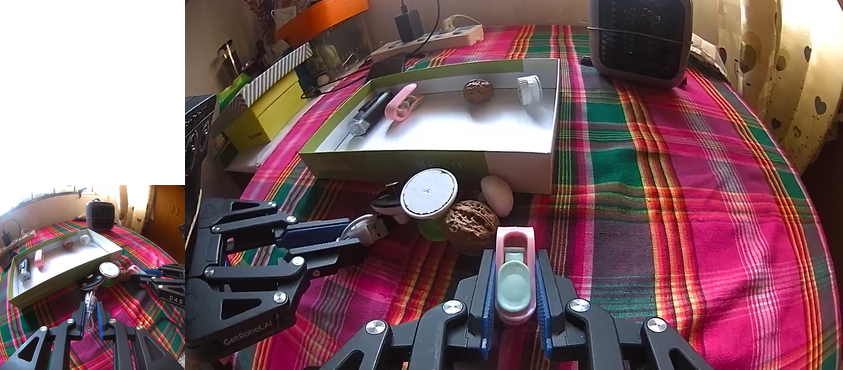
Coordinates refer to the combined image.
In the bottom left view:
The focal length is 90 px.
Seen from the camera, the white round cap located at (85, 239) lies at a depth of 22.7 centimeters.
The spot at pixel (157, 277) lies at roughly 11.6 centimeters from the camera.
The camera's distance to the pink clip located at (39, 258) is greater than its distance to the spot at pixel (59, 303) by 3.9 centimeters.
